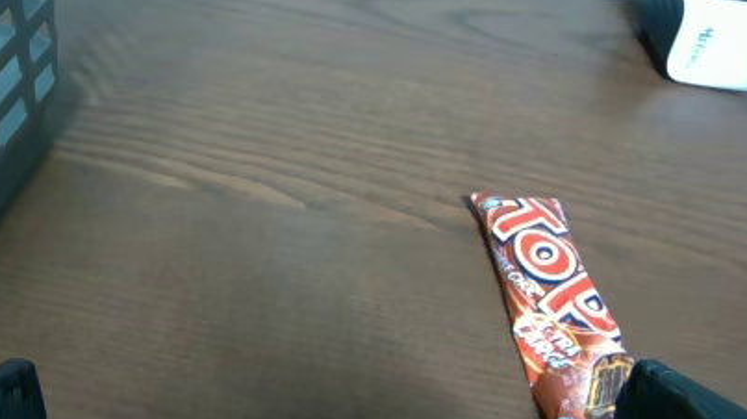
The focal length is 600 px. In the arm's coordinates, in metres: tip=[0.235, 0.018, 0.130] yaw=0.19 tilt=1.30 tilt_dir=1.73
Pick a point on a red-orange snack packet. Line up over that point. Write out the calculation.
Red-orange snack packet: pixel (577, 364)
Going straight down, the gripper lands: below the picture
Error right in the picture ≈ 0.118 m
Error up in the picture ≈ 0.084 m
Picture right, in the arm's axes = (cos(yaw), sin(yaw)) = (cos(0.19), sin(0.19)) = (0.982, 0.189)
Picture up, in the arm's axes = (-sin(yaw), cos(yaw)) = (-0.189, 0.982)
Move = error right × picture right + error up × picture up = 0.118 × (0.982, 0.189) + 0.084 × (-0.189, 0.982) = (0.100, 0.105) m
Goal = tip + move = (0.235, 0.018) + (0.100, 0.105) = (0.335, 0.123) m
Length of the move = √(0.100² + 0.105²) = 0.145 m
Lined up before the move (within 0.02 m)? 0.145 ≥ 0.02, so no
